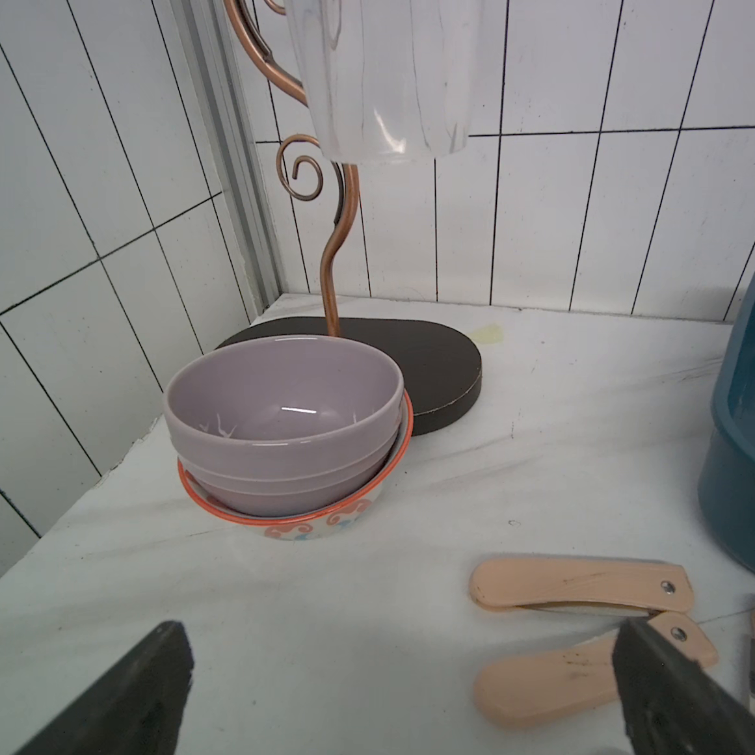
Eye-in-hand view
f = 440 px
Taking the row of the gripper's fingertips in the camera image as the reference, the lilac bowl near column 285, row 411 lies above it.
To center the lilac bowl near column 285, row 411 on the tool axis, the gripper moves 6.0 cm left and 3.5 cm down.
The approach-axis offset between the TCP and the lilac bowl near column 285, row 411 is 15.9 cm.
